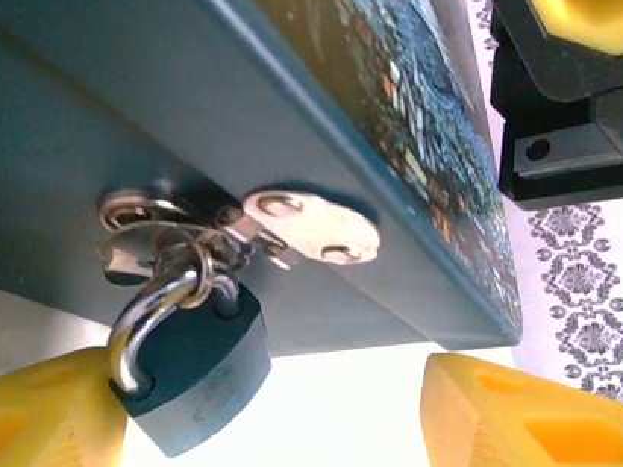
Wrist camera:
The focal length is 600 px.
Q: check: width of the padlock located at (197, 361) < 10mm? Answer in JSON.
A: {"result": false}
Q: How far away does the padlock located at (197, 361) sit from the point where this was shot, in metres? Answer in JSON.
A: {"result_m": 0.083}
